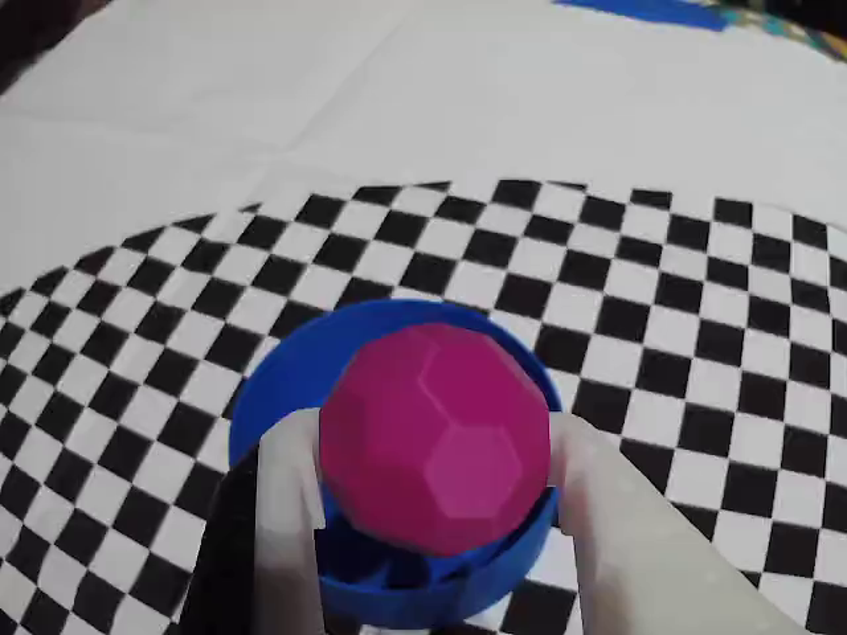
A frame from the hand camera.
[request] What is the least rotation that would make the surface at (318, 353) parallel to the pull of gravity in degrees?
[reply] 4
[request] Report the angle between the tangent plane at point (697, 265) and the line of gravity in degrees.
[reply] 90
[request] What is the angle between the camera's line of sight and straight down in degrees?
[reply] 39
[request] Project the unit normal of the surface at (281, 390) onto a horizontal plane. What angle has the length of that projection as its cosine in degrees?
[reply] 5
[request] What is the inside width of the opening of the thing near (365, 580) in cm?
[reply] 10
